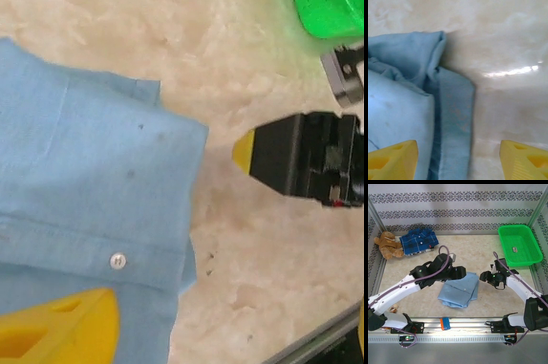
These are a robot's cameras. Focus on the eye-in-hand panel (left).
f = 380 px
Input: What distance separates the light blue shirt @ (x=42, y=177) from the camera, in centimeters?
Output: roughly 26.4 centimetres
